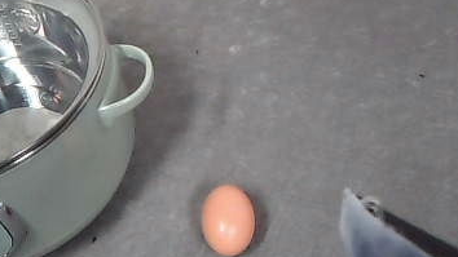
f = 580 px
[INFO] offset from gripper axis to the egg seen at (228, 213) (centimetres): 5.6 right, 17.7 down
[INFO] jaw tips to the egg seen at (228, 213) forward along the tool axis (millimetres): 272
